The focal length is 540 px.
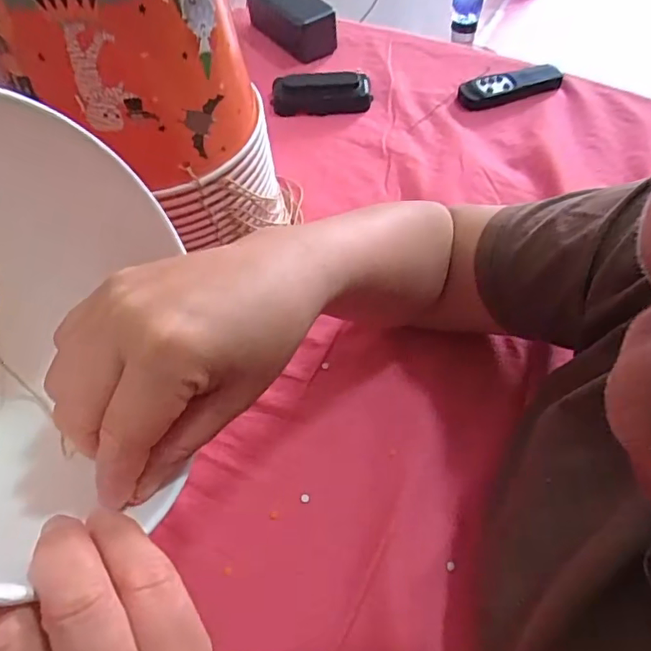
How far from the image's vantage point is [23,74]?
29.0 centimetres

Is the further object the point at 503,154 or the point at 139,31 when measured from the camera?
the point at 503,154

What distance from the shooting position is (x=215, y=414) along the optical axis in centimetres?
21.0

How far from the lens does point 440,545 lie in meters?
0.339

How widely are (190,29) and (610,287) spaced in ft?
0.861

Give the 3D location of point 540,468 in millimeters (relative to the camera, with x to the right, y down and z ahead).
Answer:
(119, 79, 297)

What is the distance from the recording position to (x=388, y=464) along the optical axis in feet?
1.200

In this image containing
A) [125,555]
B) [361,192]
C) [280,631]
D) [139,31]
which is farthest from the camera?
[361,192]

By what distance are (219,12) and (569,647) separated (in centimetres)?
37.5

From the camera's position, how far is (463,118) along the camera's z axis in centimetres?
57.8

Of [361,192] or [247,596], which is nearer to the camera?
[247,596]

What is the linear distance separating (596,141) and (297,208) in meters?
0.315

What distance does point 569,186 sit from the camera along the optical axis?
51.0 cm

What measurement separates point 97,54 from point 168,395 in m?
0.198

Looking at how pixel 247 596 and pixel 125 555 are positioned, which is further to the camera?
pixel 247 596

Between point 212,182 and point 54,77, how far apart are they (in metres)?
0.102

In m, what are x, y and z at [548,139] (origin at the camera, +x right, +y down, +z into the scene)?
(0.228, -0.189, 0.547)

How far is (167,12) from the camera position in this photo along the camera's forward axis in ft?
0.908

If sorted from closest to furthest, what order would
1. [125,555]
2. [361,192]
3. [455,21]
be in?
1. [125,555]
2. [361,192]
3. [455,21]

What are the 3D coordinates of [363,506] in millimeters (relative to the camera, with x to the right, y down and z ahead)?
(25, 121, 357)

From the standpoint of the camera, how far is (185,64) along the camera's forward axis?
0.978ft

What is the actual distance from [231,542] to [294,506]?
0.046 m

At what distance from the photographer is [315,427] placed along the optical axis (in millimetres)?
379
